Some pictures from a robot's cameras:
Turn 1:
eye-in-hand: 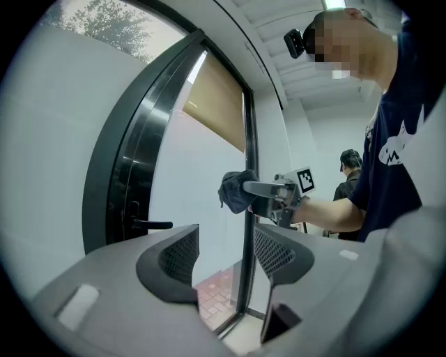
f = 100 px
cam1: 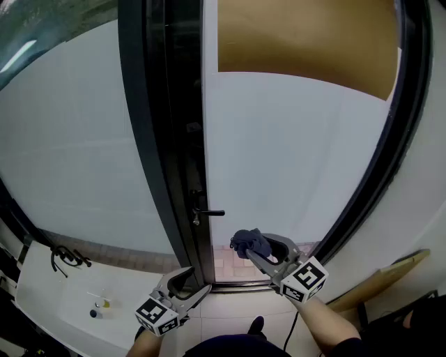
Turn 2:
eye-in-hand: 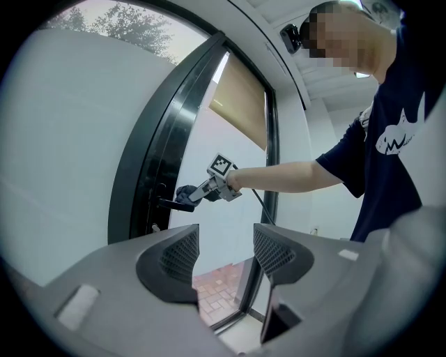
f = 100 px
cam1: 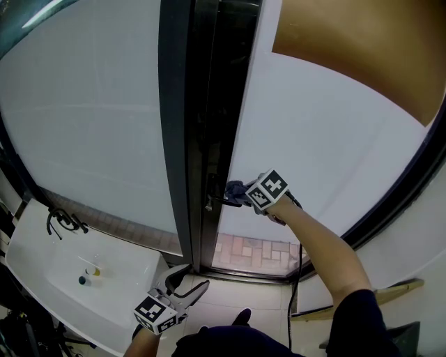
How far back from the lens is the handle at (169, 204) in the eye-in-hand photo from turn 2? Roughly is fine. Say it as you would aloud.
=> Two hundred seventy-eight millimetres.
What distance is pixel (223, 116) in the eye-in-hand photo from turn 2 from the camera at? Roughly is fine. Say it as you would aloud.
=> Five hundred eighteen millimetres.
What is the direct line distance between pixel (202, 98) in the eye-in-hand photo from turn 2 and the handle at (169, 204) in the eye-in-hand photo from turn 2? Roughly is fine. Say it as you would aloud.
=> Four hundred sixty-three millimetres.
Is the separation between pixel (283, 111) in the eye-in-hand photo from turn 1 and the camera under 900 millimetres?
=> No.
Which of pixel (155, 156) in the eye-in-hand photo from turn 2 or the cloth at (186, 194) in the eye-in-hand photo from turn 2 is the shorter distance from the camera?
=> Pixel (155, 156) in the eye-in-hand photo from turn 2.
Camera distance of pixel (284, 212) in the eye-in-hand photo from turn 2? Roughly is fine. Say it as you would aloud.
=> Seven hundred ten millimetres.
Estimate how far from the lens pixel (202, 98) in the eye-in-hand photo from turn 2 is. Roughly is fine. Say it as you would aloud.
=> Four hundred eleven millimetres.
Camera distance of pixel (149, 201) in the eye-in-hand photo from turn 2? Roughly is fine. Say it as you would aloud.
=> Two hundred seventy millimetres.
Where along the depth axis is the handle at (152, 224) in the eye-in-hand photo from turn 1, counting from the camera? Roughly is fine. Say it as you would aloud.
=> Two hundred thirty-two millimetres.
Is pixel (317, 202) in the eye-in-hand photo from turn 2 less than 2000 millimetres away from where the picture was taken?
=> Yes.
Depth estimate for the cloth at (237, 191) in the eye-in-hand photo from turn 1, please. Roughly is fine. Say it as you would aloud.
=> Two hundred thirty-two millimetres.
